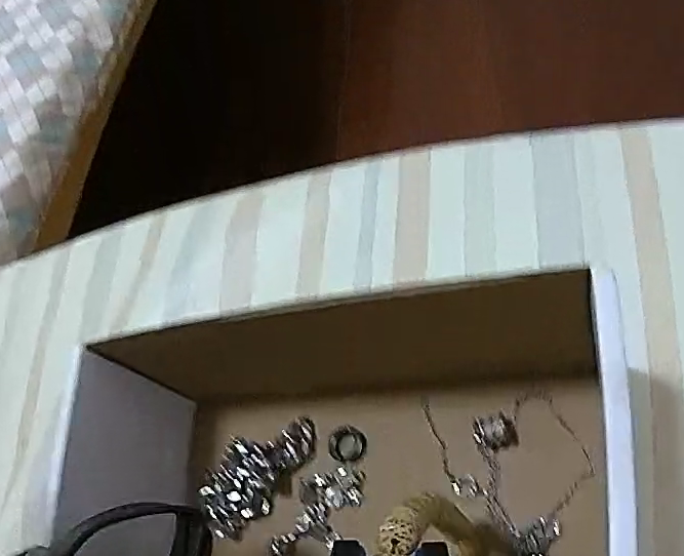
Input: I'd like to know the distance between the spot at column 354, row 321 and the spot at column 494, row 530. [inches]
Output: 3.3 in
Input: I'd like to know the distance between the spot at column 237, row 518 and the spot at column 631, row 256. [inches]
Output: 7.1 in
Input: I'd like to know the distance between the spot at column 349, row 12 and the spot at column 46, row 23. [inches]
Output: 26.5 in
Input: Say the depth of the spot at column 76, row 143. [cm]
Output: 55.3 cm
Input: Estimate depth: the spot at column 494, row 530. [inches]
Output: 7.5 in
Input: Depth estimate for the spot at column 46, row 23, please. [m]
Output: 0.583 m
